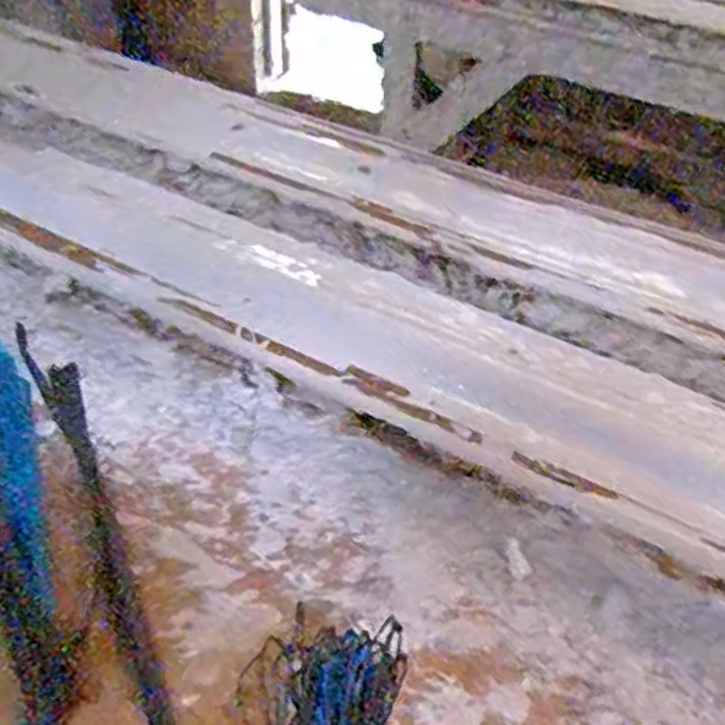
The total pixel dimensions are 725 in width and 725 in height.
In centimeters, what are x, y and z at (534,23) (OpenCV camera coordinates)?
(30.4, -59.8, 137.6)

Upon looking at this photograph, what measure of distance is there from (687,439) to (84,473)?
0.367 meters

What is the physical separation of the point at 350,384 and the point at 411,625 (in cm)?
15.5

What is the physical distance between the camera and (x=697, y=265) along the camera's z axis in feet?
1.991

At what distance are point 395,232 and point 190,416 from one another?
0.786ft

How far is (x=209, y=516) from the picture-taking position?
472 millimetres

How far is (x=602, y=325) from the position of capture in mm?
581

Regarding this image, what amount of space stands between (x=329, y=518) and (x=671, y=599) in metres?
0.197

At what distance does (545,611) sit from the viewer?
0.424m

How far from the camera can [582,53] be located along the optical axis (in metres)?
1.357

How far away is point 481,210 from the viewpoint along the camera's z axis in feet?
2.213

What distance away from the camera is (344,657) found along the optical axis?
31.2cm

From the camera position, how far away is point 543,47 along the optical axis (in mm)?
1388

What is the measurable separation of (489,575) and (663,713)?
0.355ft

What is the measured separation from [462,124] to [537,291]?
1006 mm

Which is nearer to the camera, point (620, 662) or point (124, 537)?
point (620, 662)

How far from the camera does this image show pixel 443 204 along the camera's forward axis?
673mm

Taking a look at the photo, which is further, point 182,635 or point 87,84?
point 87,84

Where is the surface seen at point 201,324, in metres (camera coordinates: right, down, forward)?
(-0.110, -0.026, 0.540)

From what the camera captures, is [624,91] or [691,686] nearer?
[691,686]

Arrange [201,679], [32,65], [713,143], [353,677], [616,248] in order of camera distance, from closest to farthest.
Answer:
[353,677]
[201,679]
[616,248]
[32,65]
[713,143]

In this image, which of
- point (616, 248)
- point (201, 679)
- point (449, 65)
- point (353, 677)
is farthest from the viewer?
point (449, 65)

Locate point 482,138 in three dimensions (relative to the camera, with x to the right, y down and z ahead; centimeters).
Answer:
(23.4, -43.7, 152.6)
